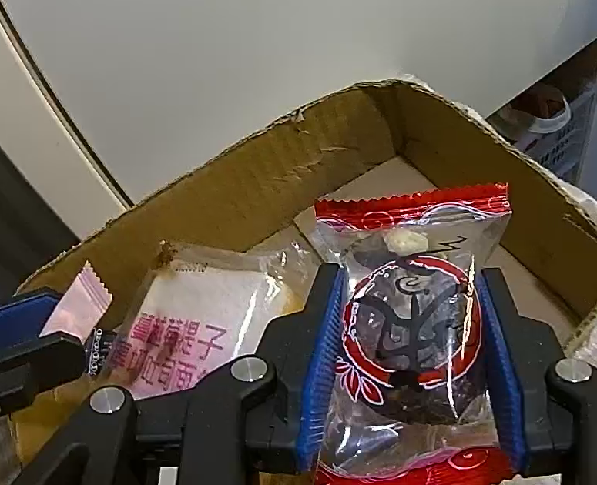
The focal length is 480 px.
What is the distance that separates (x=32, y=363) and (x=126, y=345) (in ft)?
0.220

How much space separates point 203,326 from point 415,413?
0.099 meters

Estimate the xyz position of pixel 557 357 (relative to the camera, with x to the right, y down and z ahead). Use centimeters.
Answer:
(4.8, 2.4, 8.0)

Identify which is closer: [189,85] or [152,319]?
[152,319]

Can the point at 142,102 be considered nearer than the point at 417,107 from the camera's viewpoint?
No

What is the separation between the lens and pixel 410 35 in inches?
13.13

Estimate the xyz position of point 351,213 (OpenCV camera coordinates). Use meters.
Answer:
(0.015, -0.008, 0.132)

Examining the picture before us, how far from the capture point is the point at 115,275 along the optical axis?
0.251m

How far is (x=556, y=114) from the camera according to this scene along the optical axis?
1.829 feet

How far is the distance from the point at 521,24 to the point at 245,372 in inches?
17.47

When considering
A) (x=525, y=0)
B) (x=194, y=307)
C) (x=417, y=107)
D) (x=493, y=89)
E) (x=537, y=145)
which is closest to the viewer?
(x=194, y=307)

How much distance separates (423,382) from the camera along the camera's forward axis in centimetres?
9.8

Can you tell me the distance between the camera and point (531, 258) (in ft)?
0.688

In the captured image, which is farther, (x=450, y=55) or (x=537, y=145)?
(x=537, y=145)

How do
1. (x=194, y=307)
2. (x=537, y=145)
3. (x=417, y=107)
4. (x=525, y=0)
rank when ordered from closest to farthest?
(x=194, y=307) < (x=417, y=107) < (x=525, y=0) < (x=537, y=145)

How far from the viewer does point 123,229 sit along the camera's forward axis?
0.238m

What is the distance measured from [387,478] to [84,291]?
116 millimetres

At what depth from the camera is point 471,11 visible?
1.140 feet

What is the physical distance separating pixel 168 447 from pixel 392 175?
0.744 ft

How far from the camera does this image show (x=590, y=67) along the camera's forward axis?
570 millimetres

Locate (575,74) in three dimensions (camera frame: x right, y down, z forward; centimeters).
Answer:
(40.3, -24.2, 57.9)

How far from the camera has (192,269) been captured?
0.203 m

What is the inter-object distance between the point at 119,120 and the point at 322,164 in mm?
126
